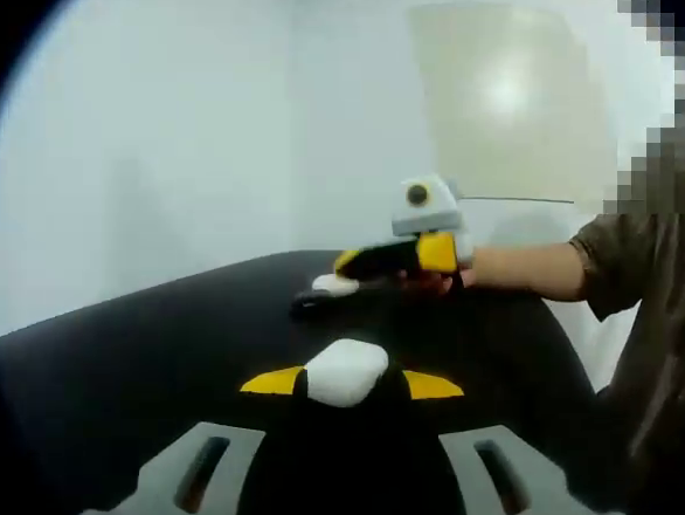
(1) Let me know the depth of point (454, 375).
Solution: It's 0.144 m away.
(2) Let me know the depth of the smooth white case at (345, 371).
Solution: It's 0.100 m away.
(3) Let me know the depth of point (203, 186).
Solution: It's 0.561 m away.
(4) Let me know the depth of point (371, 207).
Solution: It's 0.736 m away.
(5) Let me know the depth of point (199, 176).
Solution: It's 0.543 m away.
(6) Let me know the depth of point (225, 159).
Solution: It's 0.606 m away.
